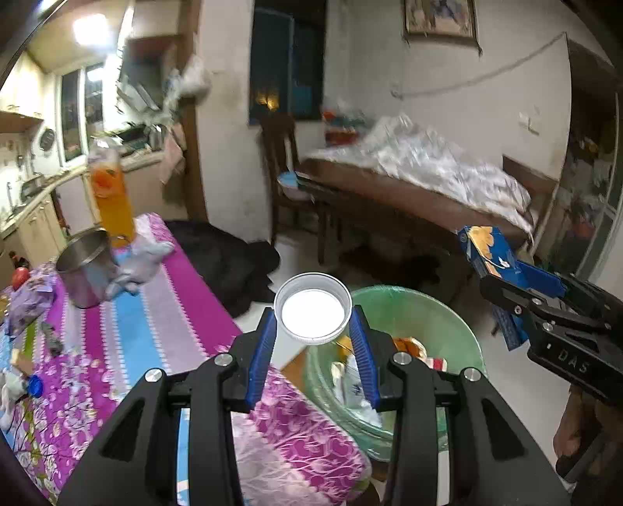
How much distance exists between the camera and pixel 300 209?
1485 millimetres

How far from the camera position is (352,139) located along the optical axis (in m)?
1.683

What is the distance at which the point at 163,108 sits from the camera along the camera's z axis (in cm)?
146.8

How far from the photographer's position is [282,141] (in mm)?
1532

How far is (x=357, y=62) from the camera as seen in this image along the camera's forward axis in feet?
5.096

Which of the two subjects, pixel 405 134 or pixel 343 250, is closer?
pixel 405 134

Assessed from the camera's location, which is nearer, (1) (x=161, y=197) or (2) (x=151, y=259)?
(2) (x=151, y=259)

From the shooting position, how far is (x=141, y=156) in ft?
3.886

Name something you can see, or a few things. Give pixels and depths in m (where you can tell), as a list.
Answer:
- purple flowered cloth (155, 331): 0.271 m
- orange drink bottle (111, 194)
- white plastic cup (312, 313): 0.128 m
- carton (486, 256): 0.144 m
- green trash bin (460, 331): 0.309 m
- black bag (230, 265): 1.326 m

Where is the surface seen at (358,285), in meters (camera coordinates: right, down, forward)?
(0.273, 0.175, 1.439)

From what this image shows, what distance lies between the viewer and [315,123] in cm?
177.7

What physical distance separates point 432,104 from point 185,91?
1628mm

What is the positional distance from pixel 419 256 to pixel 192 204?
150.1 cm

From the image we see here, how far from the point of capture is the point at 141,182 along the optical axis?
3.913ft

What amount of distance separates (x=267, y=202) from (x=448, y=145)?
1.356 metres

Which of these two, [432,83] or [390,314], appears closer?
[390,314]

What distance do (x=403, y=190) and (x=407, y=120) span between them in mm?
1094

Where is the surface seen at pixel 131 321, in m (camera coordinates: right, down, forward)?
(-0.279, 0.099, 0.275)
